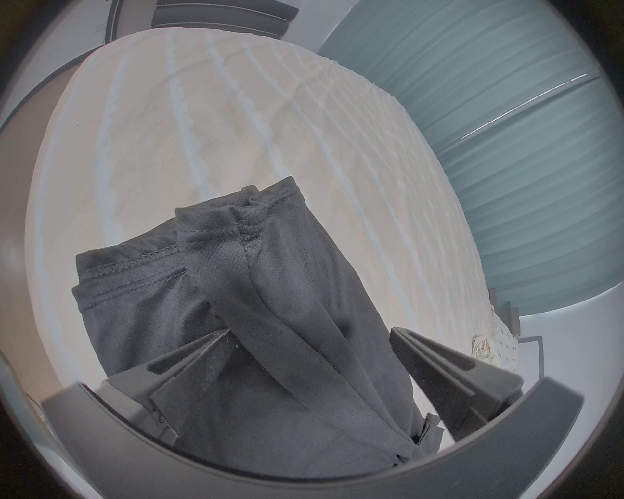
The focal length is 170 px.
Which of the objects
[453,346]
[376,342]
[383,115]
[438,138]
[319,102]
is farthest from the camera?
[438,138]

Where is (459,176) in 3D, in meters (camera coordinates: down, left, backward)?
(-0.565, -1.141, -0.974)

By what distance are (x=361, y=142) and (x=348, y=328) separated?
29.6cm

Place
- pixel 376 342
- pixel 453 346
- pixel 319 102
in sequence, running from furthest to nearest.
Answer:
pixel 453 346, pixel 319 102, pixel 376 342

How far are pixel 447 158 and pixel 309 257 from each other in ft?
5.011

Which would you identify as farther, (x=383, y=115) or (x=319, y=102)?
(x=383, y=115)

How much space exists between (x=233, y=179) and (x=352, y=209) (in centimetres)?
13.4

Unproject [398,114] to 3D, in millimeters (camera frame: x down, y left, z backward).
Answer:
(-635, -412, -604)

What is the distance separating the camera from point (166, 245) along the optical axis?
88 mm

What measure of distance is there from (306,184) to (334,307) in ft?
0.411

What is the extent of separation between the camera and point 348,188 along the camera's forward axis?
20.4 centimetres

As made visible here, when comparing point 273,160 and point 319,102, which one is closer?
point 273,160

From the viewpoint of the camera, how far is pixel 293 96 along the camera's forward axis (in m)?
0.208

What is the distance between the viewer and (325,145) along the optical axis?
20.3 cm

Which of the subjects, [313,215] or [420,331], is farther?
[420,331]

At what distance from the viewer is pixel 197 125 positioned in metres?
0.119

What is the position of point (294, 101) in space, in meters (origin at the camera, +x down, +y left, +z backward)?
(-0.226, 0.026, -0.204)

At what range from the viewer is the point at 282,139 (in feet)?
0.550

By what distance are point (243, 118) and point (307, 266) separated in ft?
0.568

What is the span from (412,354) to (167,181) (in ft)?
0.628

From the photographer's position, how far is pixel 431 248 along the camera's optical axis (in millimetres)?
303

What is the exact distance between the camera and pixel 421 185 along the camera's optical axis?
381mm

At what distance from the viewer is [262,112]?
16.3 cm
